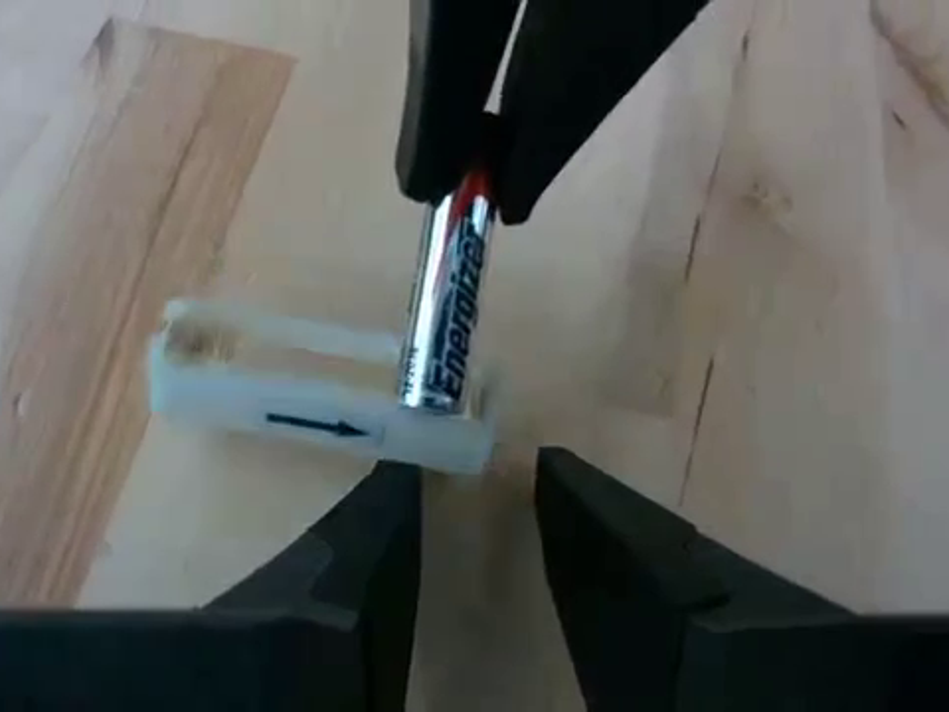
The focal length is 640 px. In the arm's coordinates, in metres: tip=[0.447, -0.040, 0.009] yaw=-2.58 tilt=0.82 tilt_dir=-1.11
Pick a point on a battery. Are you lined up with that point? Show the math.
Battery: at (447, 297)
Going straight down, the gripper lands at: (479, 477)
Error right in the picture ≈ -0.009 m
Error up in the picture ≈ 0.015 m
Picture right, in the arm's axes = (cos(yaw), sin(yaw)) = (cos(-2.58), sin(-2.58)) = (-0.846, -0.533)
Picture up, in the arm's axes = (-sin(yaw), cos(yaw)) = (0.533, -0.846)
Move = error right · picture right + error up · picture up = -0.009 · (-0.846, -0.533) + 0.015 · (0.533, -0.846) = (0.016, -0.008) m
Goal = tip + move = (0.447, -0.040) + (0.016, -0.008) = (0.463, -0.048) m
Distance to move = √(0.016² + (-0.008)²) = 0.018 m
Lined up (within 0.02 m)? 0.018 < 0.02, so yes
